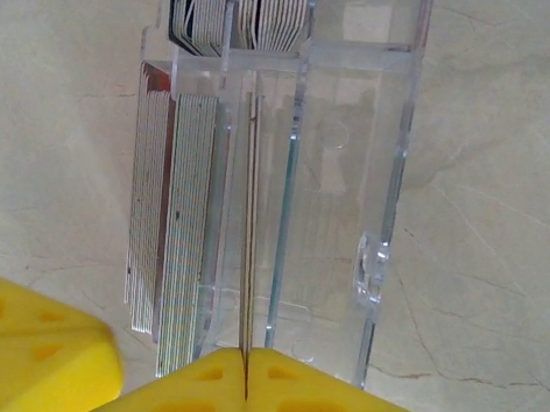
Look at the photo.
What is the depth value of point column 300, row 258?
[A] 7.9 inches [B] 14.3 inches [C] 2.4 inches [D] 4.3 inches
A
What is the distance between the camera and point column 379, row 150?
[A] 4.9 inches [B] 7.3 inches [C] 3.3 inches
B
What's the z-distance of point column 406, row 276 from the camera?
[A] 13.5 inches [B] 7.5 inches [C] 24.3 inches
B
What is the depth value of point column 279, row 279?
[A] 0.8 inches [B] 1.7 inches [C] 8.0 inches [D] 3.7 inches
C
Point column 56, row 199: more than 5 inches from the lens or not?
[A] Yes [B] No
A
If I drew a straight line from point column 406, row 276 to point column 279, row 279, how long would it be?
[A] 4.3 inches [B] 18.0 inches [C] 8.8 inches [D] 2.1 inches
D
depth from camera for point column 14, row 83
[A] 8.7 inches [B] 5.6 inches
A
